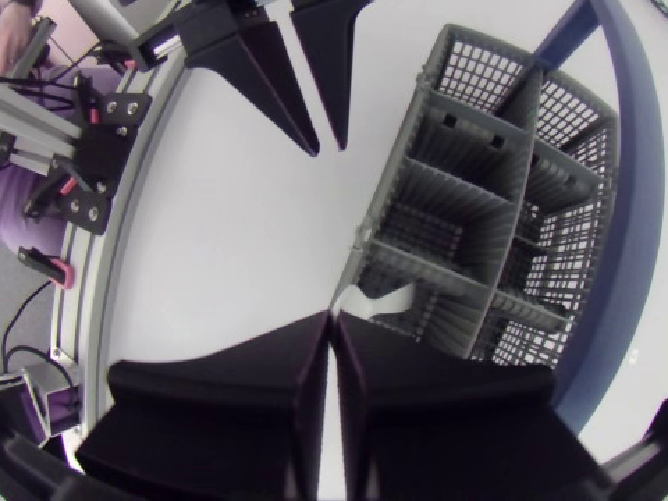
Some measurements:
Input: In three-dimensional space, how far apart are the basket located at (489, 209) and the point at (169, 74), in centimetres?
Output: approximately 34 centimeters
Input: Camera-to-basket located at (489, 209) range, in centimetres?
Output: approximately 18 centimeters
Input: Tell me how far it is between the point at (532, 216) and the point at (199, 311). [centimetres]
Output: approximately 32 centimeters
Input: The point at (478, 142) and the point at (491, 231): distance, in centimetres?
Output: approximately 6 centimeters
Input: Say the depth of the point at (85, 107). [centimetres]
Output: approximately 26 centimeters
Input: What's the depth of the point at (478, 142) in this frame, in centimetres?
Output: approximately 19 centimeters
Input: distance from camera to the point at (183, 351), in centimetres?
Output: approximately 29 centimeters
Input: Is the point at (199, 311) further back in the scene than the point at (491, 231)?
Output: yep
